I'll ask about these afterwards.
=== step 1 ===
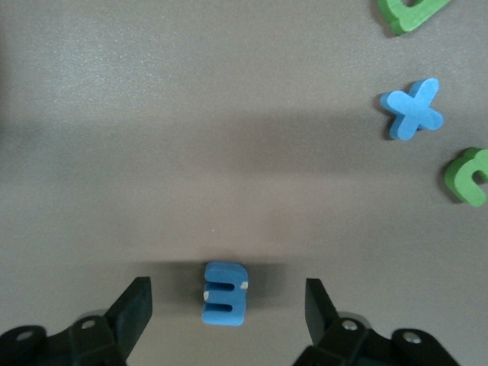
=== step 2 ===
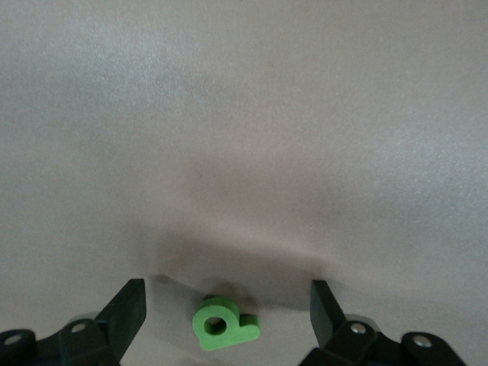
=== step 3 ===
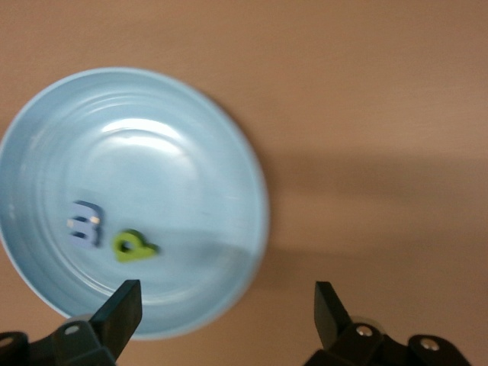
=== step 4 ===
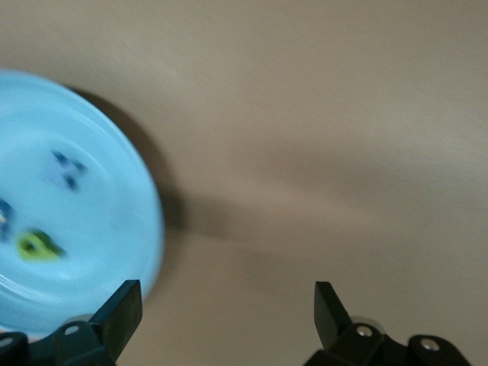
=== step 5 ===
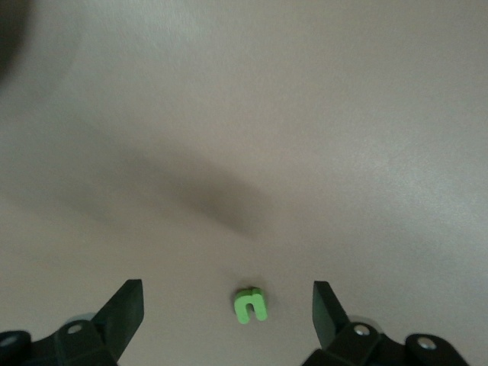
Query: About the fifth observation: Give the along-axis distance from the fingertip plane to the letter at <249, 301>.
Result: 0.058 meters
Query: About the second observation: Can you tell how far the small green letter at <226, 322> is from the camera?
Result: 0.155 meters
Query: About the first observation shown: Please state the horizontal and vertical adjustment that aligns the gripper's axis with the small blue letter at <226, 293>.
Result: left 0.001 meters, up 0.003 meters
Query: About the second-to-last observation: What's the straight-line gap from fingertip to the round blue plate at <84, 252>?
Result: 0.141 meters
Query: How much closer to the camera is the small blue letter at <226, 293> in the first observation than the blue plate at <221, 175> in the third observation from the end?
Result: 0.057 meters
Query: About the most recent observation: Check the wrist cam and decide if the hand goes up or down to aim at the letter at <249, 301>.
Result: down
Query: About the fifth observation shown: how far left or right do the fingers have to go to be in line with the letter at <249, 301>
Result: right 0.012 meters
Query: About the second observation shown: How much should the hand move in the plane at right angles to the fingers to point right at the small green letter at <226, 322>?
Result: left 0.000 meters, down 0.009 meters
